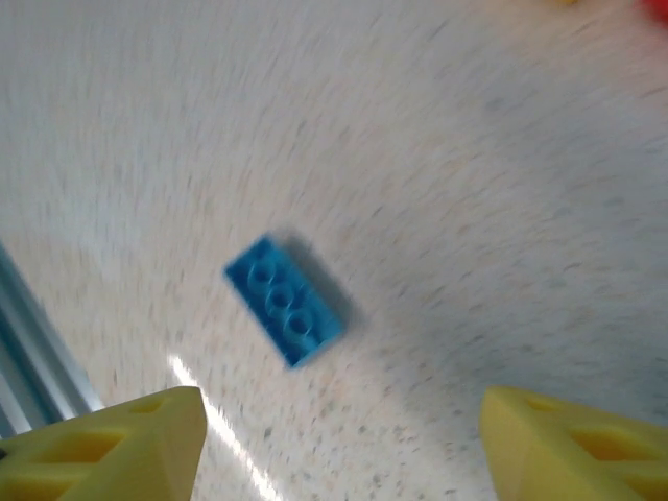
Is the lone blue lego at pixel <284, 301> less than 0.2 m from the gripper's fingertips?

yep

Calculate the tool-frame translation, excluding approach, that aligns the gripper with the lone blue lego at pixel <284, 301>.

left by 0.027 m and down by 0.039 m

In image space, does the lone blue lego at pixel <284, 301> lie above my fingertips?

yep

